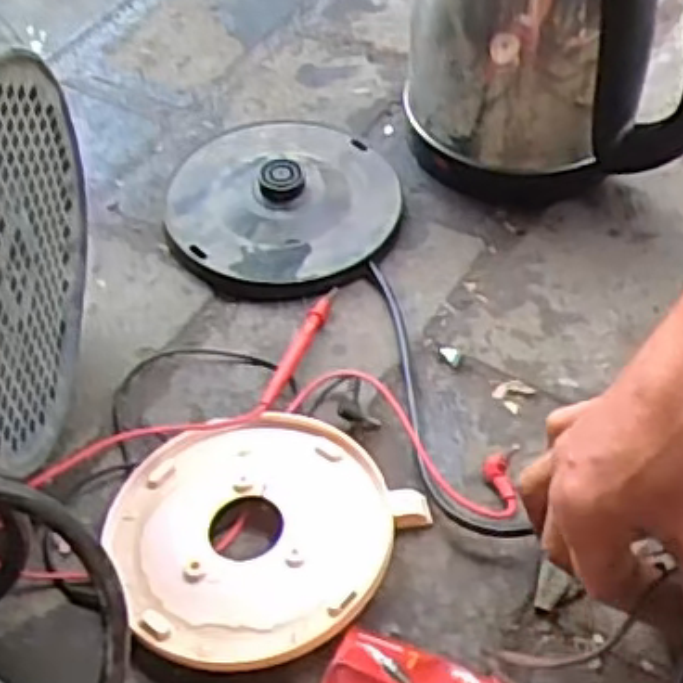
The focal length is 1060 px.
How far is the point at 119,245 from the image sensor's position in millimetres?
687

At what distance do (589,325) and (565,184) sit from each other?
127 mm

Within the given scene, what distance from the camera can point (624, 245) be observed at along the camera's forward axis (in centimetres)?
66.7

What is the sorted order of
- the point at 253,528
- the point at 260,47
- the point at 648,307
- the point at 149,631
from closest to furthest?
the point at 149,631 < the point at 253,528 < the point at 648,307 < the point at 260,47

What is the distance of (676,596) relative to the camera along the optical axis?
1.404ft

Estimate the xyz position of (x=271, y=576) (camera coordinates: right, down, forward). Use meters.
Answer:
(-0.033, 0.111, 0.506)

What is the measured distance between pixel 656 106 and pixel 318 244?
28.4 centimetres

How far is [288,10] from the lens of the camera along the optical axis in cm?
87.8

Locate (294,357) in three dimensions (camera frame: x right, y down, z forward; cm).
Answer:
(-2.7, 0.9, 61.4)

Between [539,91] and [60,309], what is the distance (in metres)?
0.35

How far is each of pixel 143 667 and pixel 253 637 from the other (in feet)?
0.18

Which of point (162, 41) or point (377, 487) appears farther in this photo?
point (162, 41)

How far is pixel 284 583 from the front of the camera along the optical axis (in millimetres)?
503

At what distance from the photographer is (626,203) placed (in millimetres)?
694

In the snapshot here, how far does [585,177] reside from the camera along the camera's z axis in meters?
0.71

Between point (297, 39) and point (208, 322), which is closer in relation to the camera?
point (208, 322)

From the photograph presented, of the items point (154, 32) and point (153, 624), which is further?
point (154, 32)

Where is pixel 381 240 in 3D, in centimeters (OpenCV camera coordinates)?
(2.5, -6.3, 66.0)

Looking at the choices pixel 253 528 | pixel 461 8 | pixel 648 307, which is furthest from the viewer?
pixel 461 8

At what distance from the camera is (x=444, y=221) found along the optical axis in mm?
690

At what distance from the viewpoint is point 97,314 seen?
646 mm

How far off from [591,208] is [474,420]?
0.20 m

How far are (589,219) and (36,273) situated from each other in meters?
0.36
